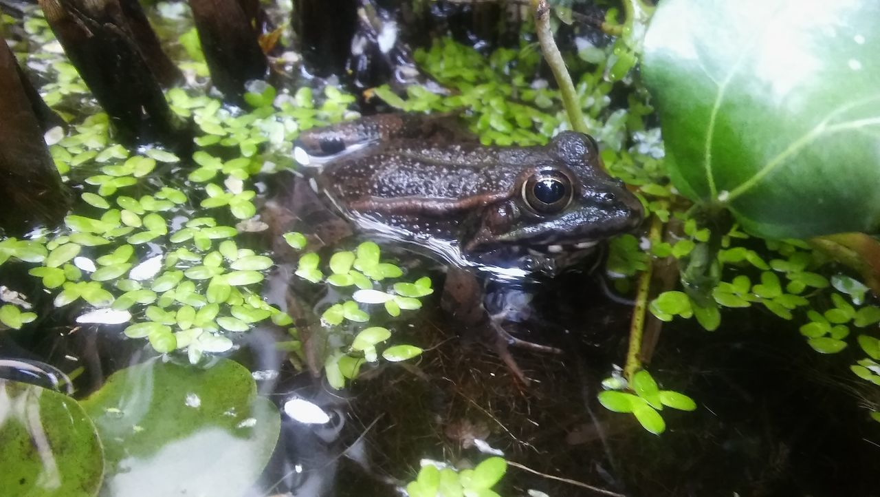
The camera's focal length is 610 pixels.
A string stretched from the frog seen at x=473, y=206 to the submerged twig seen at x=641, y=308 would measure 3.5 centimetres.
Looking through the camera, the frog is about 11.4 centimetres away.
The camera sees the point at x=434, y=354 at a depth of 9.8 centimetres.
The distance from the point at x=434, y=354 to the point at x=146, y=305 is 4.5 centimetres.
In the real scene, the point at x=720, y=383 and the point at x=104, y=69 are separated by 11.7 centimetres, point to point.
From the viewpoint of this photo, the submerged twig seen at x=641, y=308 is 10.2 centimetres away.
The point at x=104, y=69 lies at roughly 10.9 centimetres from the camera.
